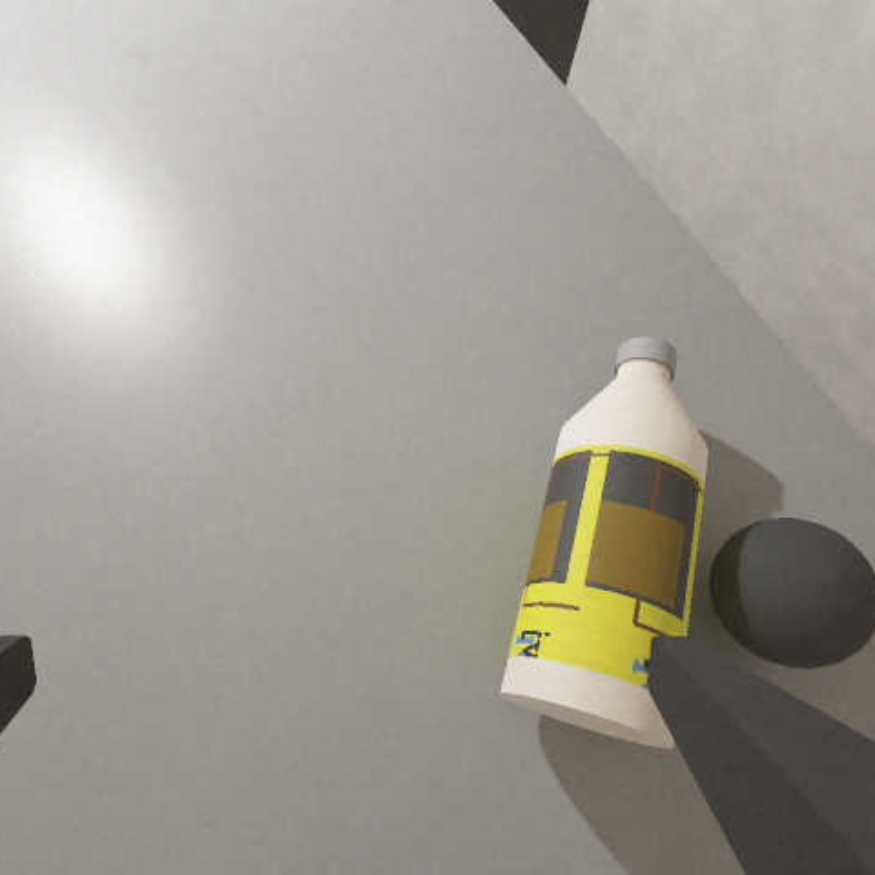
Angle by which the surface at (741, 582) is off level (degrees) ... 65
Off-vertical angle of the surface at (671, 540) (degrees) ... 65
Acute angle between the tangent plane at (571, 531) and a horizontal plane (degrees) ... 46
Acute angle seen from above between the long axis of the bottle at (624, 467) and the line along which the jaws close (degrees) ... 73
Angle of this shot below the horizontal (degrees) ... 65
